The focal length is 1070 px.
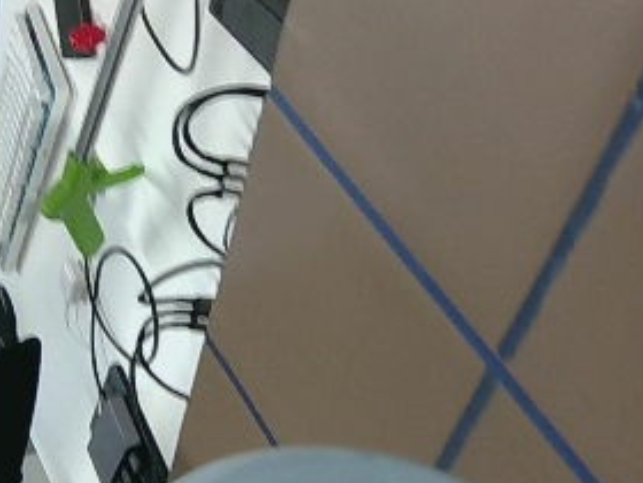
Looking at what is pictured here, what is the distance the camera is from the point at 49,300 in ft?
4.581

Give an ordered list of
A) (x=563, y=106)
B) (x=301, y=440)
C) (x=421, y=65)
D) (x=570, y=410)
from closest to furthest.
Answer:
(x=563, y=106) → (x=570, y=410) → (x=421, y=65) → (x=301, y=440)

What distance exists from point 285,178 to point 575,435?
0.258 meters

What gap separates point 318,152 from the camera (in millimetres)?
655

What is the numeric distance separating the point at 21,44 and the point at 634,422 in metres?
0.903

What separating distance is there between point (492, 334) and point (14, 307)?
112.3cm

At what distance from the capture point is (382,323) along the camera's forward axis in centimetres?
63.8

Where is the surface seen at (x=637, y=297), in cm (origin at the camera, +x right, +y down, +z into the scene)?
(13.5, 2.4, 47.4)

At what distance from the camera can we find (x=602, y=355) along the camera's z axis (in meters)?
0.498

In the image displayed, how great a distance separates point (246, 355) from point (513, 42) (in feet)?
1.211

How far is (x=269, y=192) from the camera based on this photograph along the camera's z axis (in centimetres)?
71.2

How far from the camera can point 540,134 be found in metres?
0.499

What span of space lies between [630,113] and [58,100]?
84.5cm

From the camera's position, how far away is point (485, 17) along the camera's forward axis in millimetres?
512

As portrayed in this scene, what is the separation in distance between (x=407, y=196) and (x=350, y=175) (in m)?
0.053

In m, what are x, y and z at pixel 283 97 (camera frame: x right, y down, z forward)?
(-0.024, -0.091, 0.673)

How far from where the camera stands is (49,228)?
134.0cm

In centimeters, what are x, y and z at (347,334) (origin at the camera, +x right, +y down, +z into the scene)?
(1.6, 5.8, 67.2)

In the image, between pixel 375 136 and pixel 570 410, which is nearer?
pixel 570 410

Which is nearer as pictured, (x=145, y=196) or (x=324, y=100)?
(x=324, y=100)

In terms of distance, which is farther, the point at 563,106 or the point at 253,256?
the point at 253,256

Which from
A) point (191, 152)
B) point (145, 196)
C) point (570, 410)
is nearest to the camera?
point (570, 410)

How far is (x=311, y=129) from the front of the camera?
65.7 cm
